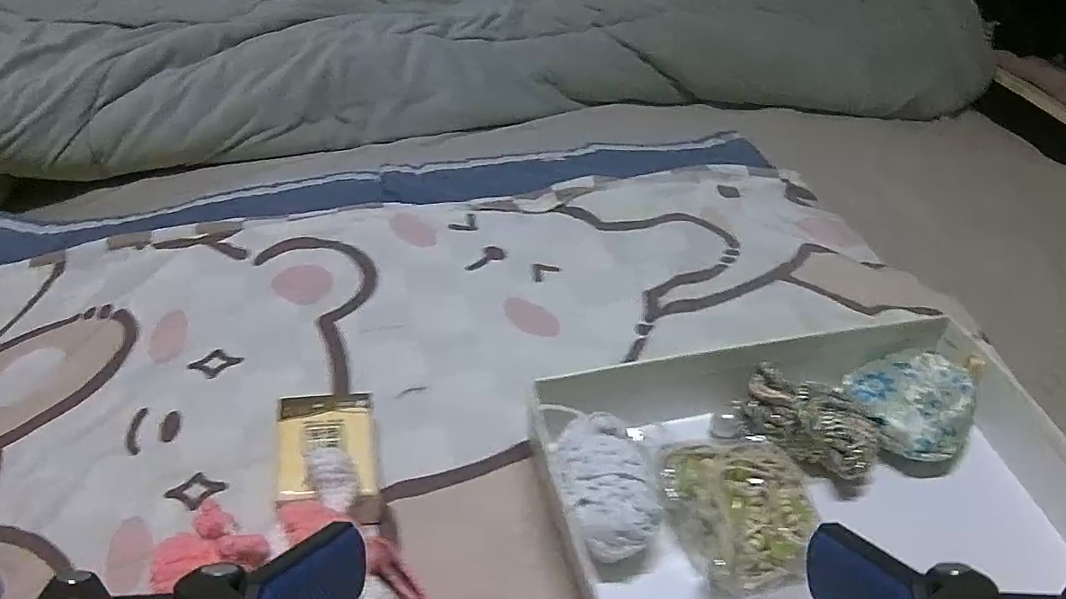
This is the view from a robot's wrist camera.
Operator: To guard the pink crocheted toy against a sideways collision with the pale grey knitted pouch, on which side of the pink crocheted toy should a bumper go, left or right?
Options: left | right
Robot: right
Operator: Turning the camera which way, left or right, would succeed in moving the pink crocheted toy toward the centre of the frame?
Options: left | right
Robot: left
